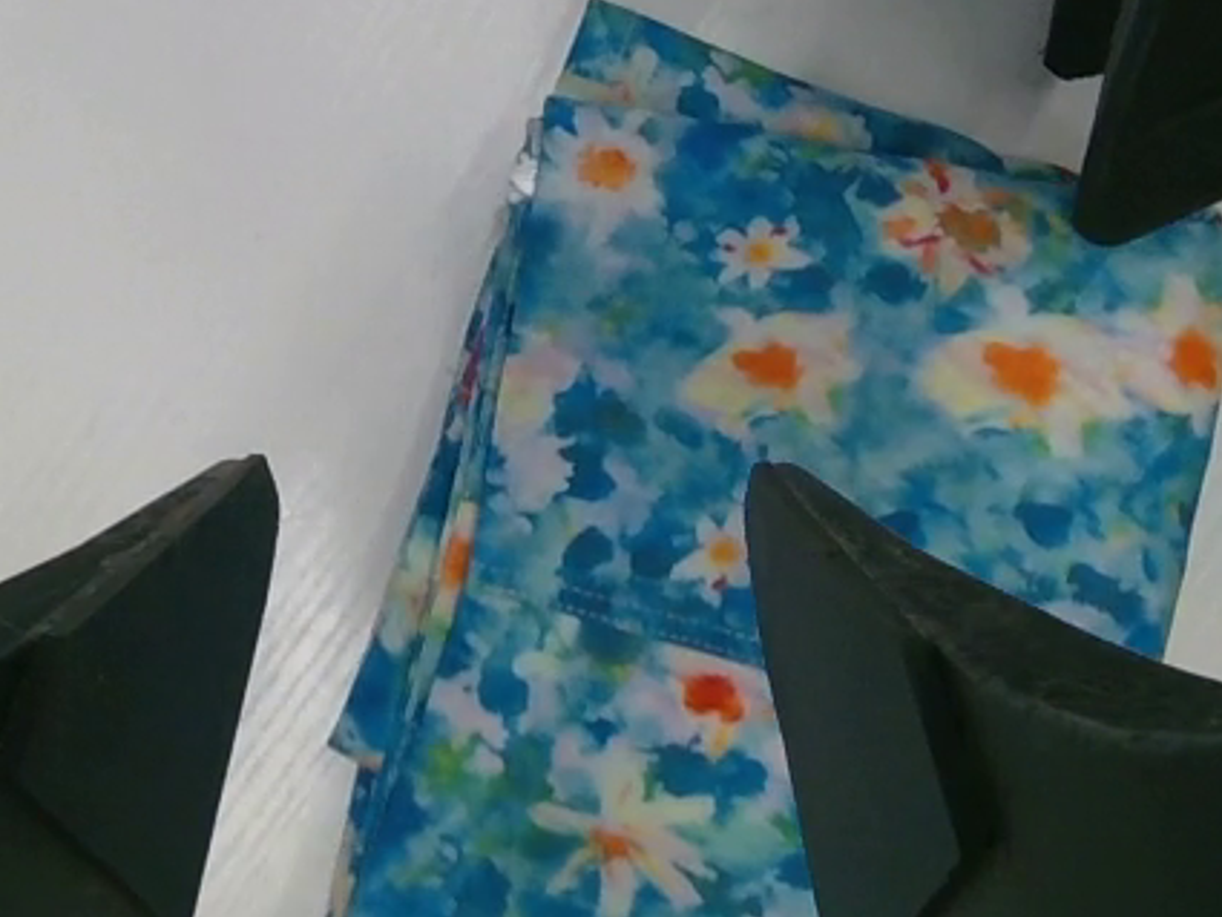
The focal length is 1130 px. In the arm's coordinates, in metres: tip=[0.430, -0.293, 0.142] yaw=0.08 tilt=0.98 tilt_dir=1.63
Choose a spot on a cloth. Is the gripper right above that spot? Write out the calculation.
Cloth: pixel (751, 268)
Spot straight below the gripper: (508, 473)
Error right in the image ≈ 0.054 m
Error up in the image ≈ 0.045 m
Image right, in the arm's axes = (cos(yaw), sin(yaw)) = (cos(0.08), sin(0.08)) = (0.997, 0.080)
Image up, in the arm's axes = (-sin(yaw), cos(yaw)) = (-0.080, 0.997)
Move = error right × image right + error up × image up = 0.054 × (0.997, 0.080) + 0.045 × (-0.080, 0.997) = (0.050, 0.049) m
Target = tip + move = (0.430, -0.293) + (0.050, 0.049) = (0.480, -0.244) m
Distance to move = √(0.050² + 0.049²) = 0.070 m
Lined up (within 0.02 m)? 0.070 ≥ 0.02, so no
